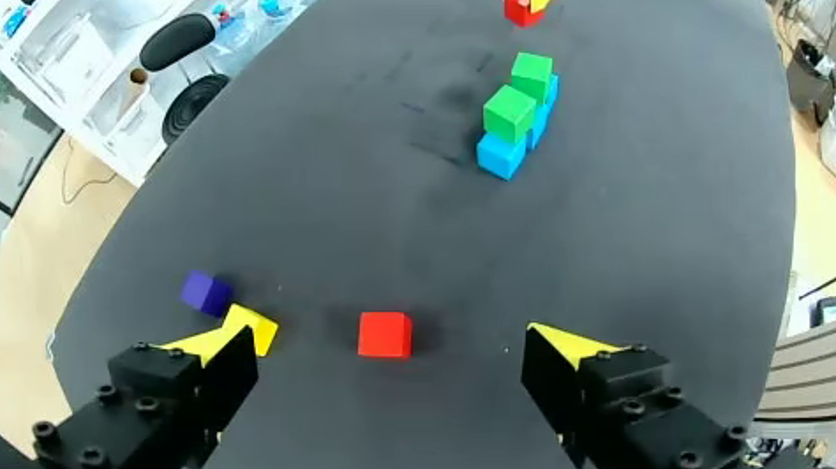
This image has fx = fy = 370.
Should a person facing the camera turn right to look at the purple cube @ (203,291)?
yes
Imagine a barrier running down the right edge of the frame. Which would be nearer to it sideways, the red cube @ (383,330) or the purple cube @ (203,291)?
the red cube
Which of the blue cube @ (501,157) or the purple cube @ (203,291) has the larger y coordinate if y increases upward in the image?
the blue cube
